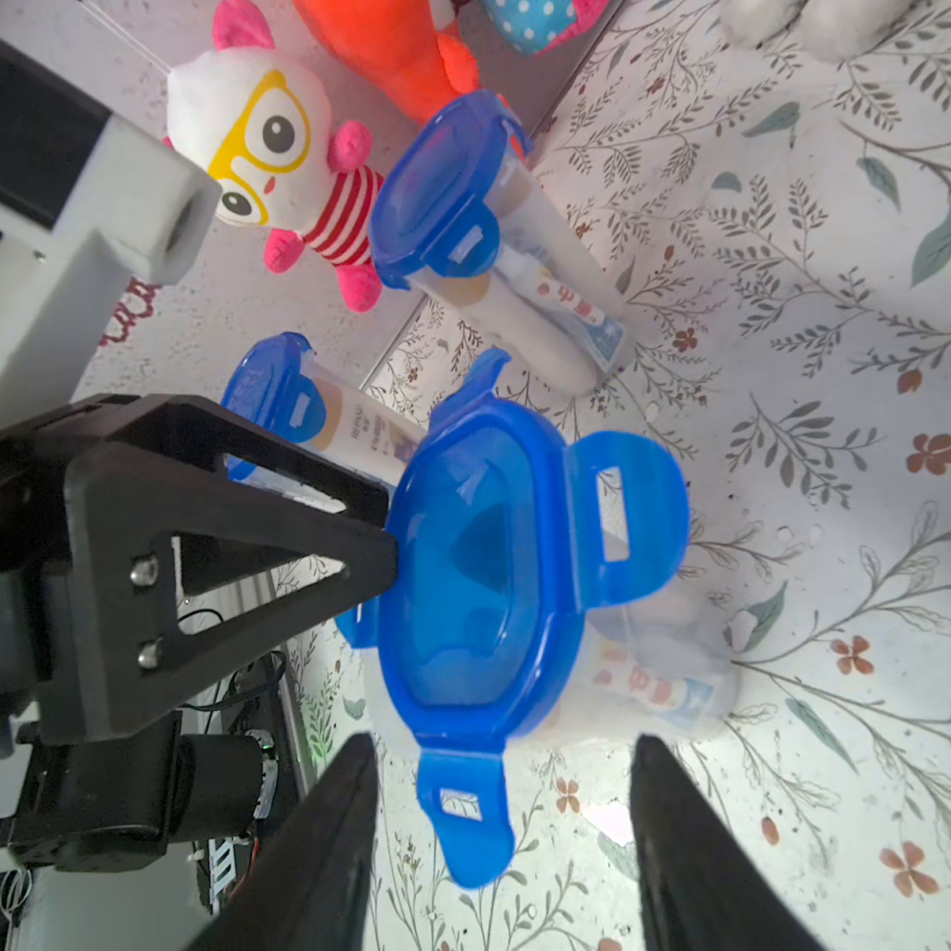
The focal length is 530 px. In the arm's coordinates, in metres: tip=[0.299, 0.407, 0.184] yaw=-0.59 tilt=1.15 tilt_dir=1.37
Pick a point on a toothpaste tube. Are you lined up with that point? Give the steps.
Toothpaste tube: pixel (646, 683)
Spot straight below the gripper: (781, 791)
Offset right in the picture ≈ -0.012 m
Offset up in the picture ≈ 0.027 m
Picture right, in the arm's axes = (cos(yaw), sin(yaw)) = (cos(-0.59), sin(-0.59)) = (0.831, -0.556)
Picture up, in the arm's axes = (-sin(yaw), cos(yaw)) = (0.556, 0.831)
Move = offset right * picture right + offset up * picture up = -0.012 * (0.831, -0.556) + 0.027 * (0.556, 0.831) = (0.005, 0.029) m
New position = tip + move = (0.299, 0.407) + (0.005, 0.029) = (0.304, 0.436) m
Distance to move = sqrt(0.005^2 + 0.029^2) = 0.029 m
Lined up (within 0.02 m)? 0.029 >= 0.02, so no
